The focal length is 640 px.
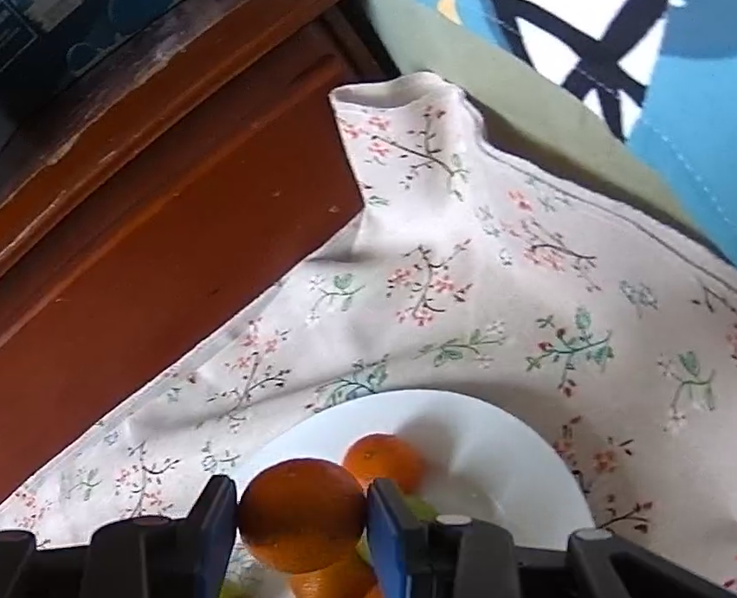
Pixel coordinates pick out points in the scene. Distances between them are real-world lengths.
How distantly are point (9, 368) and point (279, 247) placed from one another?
18.7 cm

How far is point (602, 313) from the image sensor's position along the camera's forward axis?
0.253 metres

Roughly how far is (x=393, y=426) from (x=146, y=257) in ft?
0.583

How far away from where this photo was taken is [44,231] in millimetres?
310

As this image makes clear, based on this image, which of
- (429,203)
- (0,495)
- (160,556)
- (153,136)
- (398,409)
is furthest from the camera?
(0,495)

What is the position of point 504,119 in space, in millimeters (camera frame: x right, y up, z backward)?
(58, 76, -262)

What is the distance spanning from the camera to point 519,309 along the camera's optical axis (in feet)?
0.977

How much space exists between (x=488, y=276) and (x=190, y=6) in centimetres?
27.0

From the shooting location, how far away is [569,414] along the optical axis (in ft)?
0.827

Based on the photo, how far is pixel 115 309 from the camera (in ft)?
1.202

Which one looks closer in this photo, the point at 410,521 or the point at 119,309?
the point at 410,521

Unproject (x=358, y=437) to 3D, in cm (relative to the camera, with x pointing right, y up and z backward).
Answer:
(-0.4, -6.2, -28.7)

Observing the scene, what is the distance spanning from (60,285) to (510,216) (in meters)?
0.250

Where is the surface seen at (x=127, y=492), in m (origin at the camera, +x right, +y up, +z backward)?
(-0.143, -0.116, -0.354)

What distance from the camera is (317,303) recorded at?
0.371 meters

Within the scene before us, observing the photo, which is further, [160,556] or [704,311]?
[704,311]

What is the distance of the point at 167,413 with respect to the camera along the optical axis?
1.256ft

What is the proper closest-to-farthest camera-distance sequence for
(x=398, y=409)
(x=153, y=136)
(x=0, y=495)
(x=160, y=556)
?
(x=160, y=556), (x=398, y=409), (x=153, y=136), (x=0, y=495)

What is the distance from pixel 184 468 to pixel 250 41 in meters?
0.234

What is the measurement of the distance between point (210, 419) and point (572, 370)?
20.6 cm

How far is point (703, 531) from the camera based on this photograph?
189 millimetres

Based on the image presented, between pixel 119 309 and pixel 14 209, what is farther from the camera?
pixel 119 309

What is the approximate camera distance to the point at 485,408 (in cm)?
25.9
